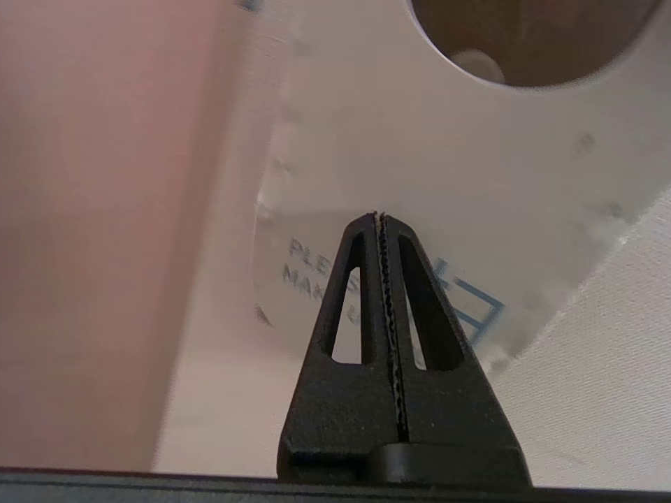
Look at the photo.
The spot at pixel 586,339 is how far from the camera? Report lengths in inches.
6.9 inches
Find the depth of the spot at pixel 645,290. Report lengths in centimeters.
16.2 centimeters
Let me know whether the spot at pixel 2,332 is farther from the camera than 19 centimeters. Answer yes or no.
yes
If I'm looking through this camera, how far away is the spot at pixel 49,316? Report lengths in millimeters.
373 millimeters
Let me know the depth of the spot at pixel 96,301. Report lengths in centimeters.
34.8 centimeters
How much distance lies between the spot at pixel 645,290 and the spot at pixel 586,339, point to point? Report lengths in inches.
1.1 inches
